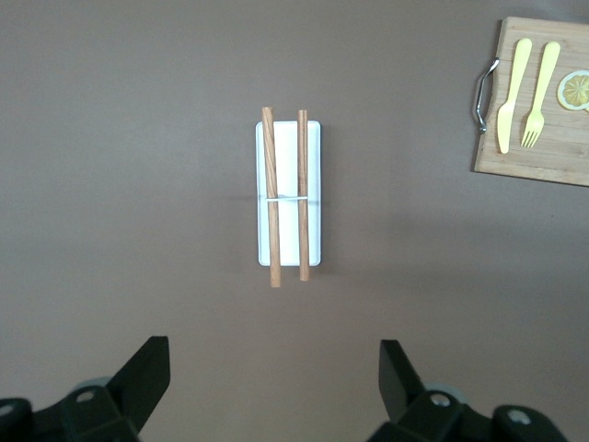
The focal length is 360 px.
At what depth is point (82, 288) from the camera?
2.086 feet

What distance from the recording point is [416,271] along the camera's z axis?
0.61 m

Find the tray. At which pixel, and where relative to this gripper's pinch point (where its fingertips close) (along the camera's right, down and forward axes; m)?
(289, 174), offset (-0.003, -0.147, 0.434)

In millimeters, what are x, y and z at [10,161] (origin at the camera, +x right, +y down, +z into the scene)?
(-495, -109, 611)

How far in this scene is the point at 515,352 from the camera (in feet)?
2.05

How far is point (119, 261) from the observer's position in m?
0.63

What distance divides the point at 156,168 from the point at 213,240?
0.15 metres

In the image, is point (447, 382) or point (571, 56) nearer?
point (571, 56)

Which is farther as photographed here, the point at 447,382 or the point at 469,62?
the point at 447,382

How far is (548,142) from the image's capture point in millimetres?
564

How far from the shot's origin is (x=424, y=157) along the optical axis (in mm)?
590

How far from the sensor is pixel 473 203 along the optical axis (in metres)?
0.60

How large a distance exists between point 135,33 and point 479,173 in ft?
2.01

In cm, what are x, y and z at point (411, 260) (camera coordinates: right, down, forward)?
(19.6, 6.0, 61.2)

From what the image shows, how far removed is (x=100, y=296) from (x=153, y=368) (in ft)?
1.92

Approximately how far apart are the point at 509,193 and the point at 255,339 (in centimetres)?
50.3

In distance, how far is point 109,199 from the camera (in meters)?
0.61
